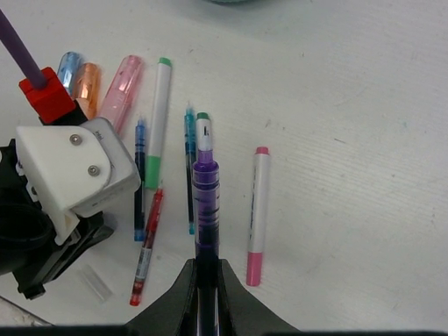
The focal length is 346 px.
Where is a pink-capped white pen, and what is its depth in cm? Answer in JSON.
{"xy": [258, 215], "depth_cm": 30.6}
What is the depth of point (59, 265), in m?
0.247
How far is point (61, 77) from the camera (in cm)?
34.1
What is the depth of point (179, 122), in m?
0.326
